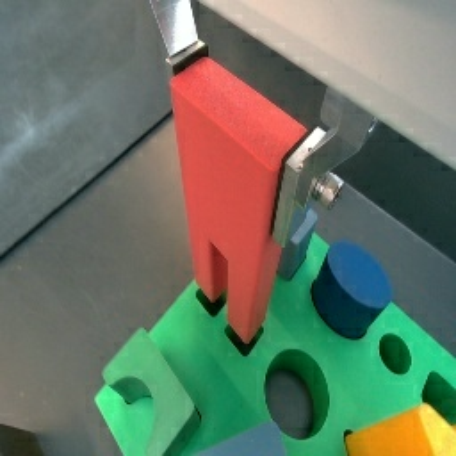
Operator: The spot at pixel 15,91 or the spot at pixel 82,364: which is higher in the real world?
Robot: spot at pixel 15,91
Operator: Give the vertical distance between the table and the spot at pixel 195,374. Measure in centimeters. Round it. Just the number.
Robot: 5
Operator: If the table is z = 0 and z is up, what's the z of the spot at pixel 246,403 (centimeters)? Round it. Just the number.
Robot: 5
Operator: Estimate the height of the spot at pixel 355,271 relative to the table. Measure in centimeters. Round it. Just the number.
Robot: 10
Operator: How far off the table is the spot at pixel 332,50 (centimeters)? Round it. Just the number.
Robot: 26
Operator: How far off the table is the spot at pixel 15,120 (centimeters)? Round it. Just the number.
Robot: 7
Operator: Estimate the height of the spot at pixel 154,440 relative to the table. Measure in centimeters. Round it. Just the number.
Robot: 10
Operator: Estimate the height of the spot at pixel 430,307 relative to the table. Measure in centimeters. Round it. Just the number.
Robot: 0
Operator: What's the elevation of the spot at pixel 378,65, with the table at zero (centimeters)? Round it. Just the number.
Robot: 26
